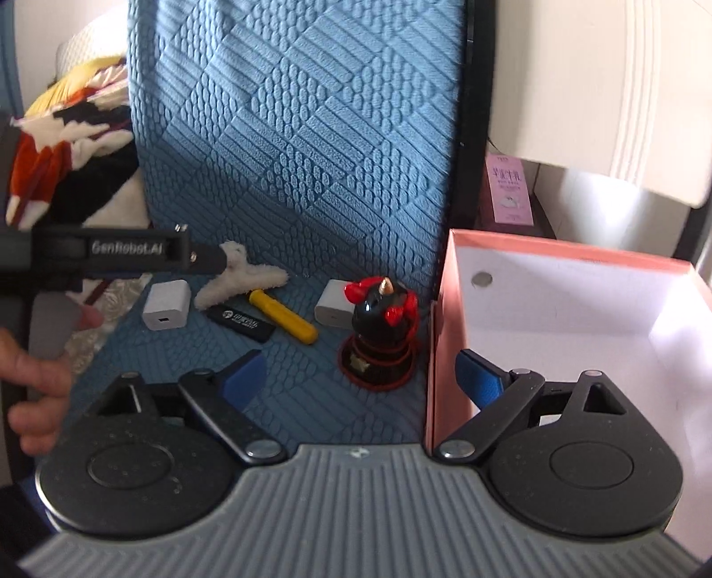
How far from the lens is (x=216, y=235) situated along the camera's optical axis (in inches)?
14.57

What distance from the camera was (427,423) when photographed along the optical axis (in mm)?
246

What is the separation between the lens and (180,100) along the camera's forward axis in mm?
274

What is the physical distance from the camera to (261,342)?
319mm

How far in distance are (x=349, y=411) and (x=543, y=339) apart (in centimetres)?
21.9

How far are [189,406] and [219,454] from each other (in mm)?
24

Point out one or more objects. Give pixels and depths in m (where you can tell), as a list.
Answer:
- black-and-red figurine (381, 337): 0.263 m
- pink box (438, 334)

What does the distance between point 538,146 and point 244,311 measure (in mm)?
337

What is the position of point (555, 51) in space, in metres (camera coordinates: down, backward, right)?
(-0.180, -0.186, 0.158)

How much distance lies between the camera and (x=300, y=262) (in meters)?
0.371

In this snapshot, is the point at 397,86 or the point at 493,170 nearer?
the point at 397,86

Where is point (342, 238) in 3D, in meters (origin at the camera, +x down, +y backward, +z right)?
(-0.036, -0.339, -0.018)

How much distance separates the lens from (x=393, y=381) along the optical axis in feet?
0.925

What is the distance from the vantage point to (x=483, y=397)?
3.93 inches

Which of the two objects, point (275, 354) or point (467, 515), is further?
point (275, 354)

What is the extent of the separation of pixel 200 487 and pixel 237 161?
12.63 inches

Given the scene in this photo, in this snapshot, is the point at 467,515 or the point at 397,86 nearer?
the point at 467,515

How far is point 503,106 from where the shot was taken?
0.729 feet
